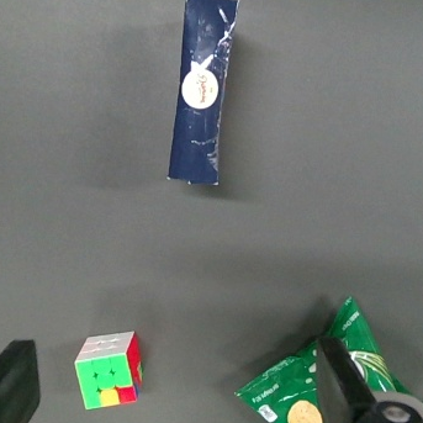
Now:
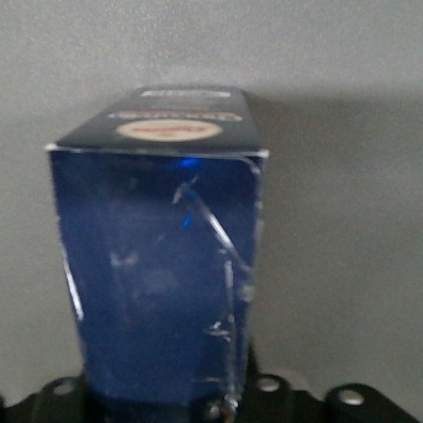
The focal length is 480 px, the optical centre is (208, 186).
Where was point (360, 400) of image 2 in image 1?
on the gripper
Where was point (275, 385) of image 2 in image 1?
on the gripper
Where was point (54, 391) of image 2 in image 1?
on the gripper
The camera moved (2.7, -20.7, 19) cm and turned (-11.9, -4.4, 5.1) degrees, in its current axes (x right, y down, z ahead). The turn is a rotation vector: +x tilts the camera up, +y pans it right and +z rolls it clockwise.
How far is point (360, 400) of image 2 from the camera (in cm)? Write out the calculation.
Same point in image 1: it moves with the camera, so can't triangulate
Depth by eye ~ 10.5 cm
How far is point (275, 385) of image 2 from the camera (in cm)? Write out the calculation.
Same point in image 1: it moves with the camera, so can't triangulate
Depth by eye ~ 11.3 cm
